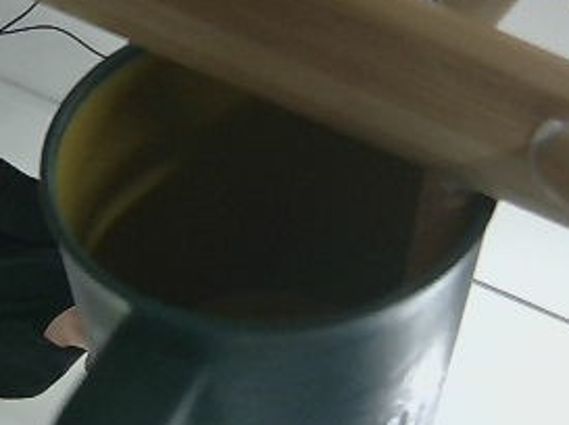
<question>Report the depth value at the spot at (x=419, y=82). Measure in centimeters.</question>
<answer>14.7 centimeters</answer>
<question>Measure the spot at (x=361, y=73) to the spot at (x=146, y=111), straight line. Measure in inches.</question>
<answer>2.2 inches</answer>
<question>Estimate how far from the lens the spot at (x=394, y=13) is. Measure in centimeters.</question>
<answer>14.7 centimeters</answer>
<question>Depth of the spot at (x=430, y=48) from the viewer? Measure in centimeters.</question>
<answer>14.7 centimeters</answer>
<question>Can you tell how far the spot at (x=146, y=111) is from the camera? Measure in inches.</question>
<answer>7.4 inches</answer>
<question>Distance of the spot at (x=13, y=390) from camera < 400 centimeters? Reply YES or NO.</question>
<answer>YES</answer>
